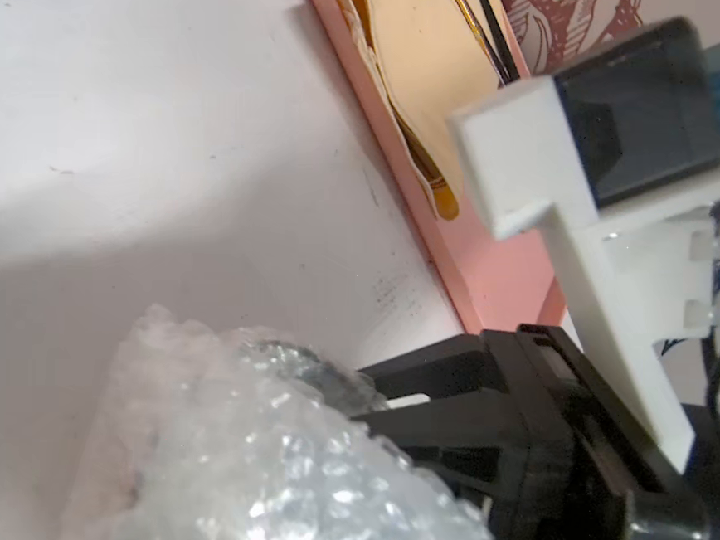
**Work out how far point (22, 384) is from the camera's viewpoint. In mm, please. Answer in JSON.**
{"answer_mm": 136}

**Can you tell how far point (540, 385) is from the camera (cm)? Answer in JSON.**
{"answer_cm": 17.0}

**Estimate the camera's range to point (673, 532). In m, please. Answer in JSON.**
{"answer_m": 0.129}

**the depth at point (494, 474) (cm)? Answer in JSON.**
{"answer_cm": 14.7}

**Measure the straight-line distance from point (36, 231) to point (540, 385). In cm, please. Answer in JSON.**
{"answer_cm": 14.9}

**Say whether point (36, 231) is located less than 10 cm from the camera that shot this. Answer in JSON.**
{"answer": false}

